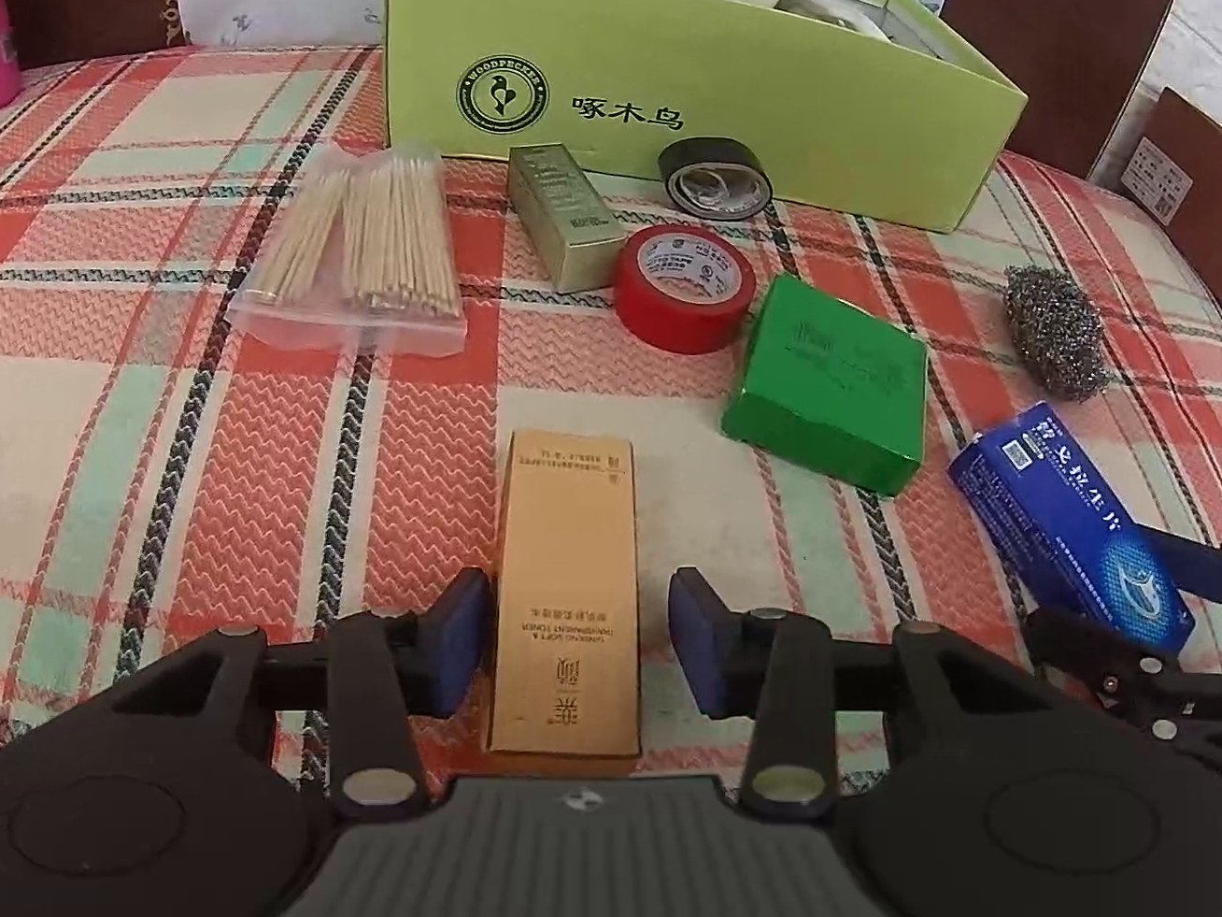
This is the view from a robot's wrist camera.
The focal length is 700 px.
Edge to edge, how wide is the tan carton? 29 millimeters.
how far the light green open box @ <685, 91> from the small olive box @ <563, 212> 81 millimeters.
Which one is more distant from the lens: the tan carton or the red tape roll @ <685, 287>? The red tape roll.
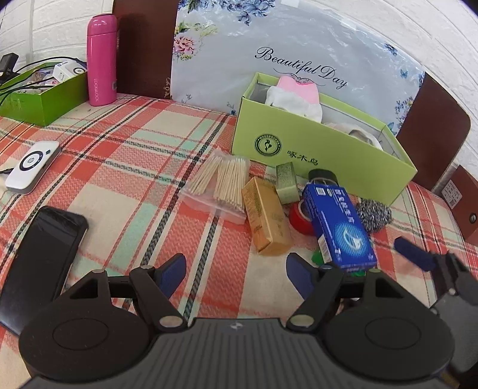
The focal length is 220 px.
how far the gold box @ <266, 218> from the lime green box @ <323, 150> 137 millimeters.
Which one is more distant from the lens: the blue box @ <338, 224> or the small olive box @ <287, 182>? The small olive box.
